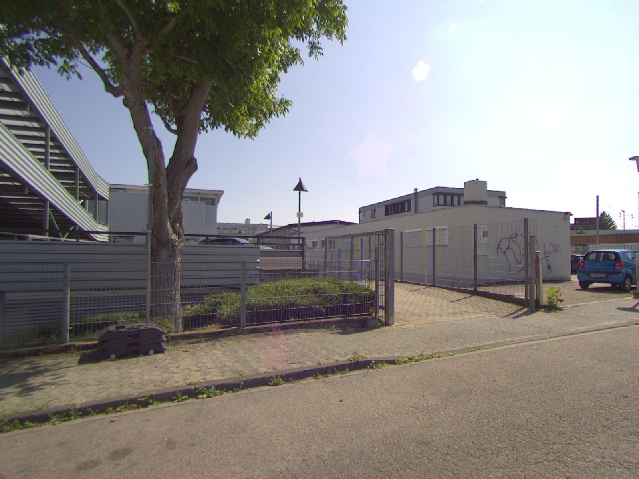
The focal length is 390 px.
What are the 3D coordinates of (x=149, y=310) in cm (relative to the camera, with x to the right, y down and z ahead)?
(-332, 134, 793)

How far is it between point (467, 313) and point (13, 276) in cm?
1030

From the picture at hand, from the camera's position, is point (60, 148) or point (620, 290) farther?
point (60, 148)

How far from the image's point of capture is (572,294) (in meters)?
11.7

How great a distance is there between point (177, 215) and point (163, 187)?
0.62 m

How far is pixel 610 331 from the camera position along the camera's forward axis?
6.95 m

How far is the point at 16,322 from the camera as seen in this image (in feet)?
30.0

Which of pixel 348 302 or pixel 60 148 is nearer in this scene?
pixel 348 302

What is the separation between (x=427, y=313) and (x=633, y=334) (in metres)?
3.83

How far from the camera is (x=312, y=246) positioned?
41042 mm

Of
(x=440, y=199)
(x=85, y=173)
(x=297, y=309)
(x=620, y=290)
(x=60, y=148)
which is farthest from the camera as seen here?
(x=440, y=199)

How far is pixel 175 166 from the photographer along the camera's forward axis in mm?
8391

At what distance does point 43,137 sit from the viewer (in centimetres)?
1726

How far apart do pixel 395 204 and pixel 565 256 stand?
2087 inches

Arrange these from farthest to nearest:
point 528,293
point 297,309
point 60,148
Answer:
point 60,148, point 528,293, point 297,309

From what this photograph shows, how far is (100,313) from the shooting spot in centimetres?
879

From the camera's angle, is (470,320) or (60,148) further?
(60,148)

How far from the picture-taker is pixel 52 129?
59.4ft

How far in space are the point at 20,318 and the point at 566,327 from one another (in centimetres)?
1168

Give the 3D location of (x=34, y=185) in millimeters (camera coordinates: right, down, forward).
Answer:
(-11108, -2028, 16044)

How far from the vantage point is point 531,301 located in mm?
10221

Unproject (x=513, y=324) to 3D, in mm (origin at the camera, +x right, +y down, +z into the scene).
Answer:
(3953, 1665, 7796)

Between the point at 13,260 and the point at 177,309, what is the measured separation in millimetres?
4057
